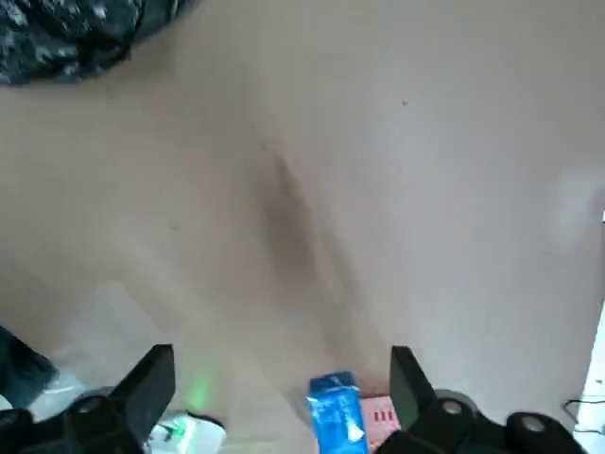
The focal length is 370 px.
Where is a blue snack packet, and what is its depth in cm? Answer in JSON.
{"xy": [333, 397], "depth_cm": 82.5}
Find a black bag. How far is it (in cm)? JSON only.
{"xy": [58, 40], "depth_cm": 40.1}
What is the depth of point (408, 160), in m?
0.515
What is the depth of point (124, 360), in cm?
86.1
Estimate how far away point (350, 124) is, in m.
0.486
